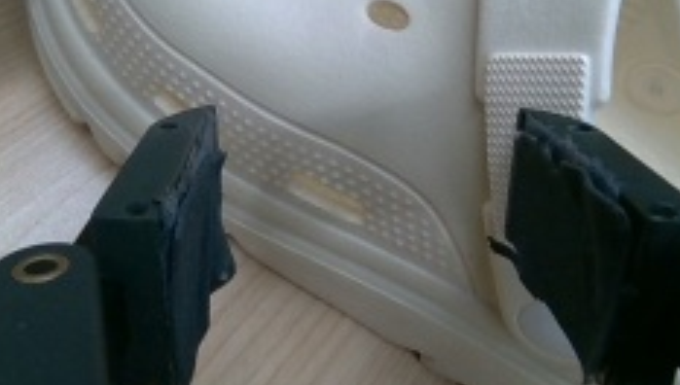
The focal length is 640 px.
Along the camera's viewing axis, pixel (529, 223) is 9.4 cm out.
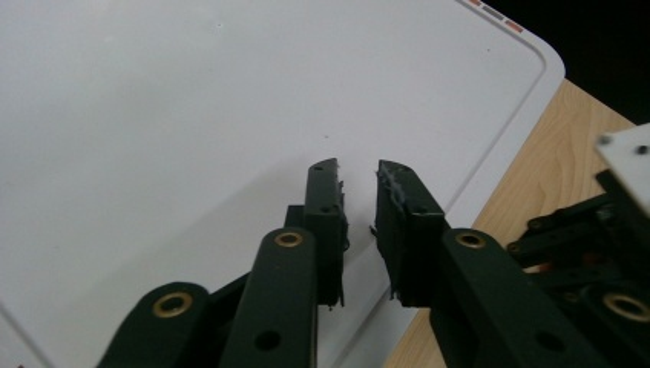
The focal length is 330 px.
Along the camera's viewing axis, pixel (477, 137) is 14.0 cm out.
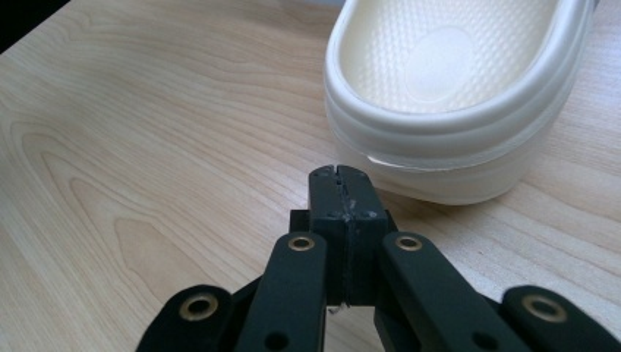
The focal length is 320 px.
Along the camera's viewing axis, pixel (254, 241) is 14.8 cm out.
